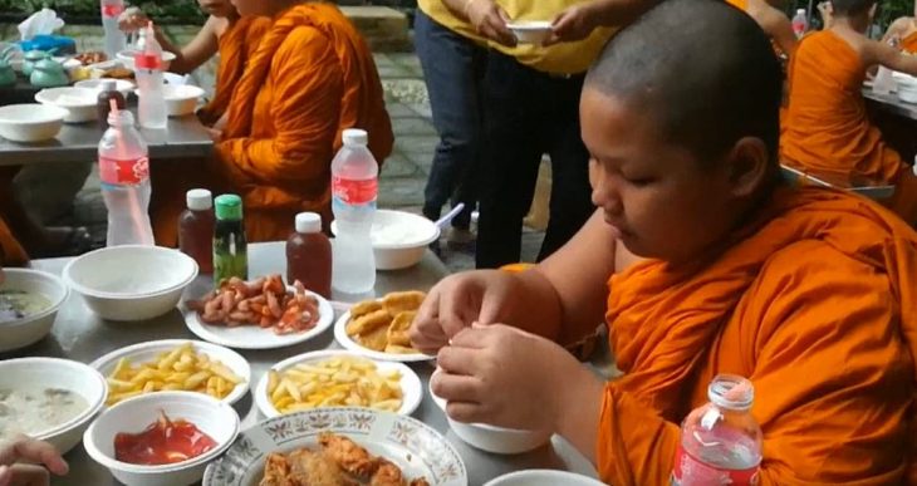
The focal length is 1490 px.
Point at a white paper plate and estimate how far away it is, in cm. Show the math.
Position in the image: (313, 357)
Opposite edges: (258, 382), (420, 382)
Apparent size = 420 − 258 = 162 px
Real size ≈ 17.6 cm
Depth = focal length × real size ÷ apparent size = 1490 × 17.6 ÷ 162 = 161.9 cm
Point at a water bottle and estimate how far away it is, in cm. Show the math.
Position in the image: (353, 214)
Opposite edges: (353, 293), (354, 129)
Apparent size = √((354 − 353)² + (293 − 129)²) = 164 px
Real size ≈ 21.4 cm
Depth = focal length × real size ÷ apparent size = 1490 × 21.4 ÷ 164 = 194.4 cm
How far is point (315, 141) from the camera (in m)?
2.598
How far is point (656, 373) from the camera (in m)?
1.521
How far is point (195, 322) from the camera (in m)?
1.771
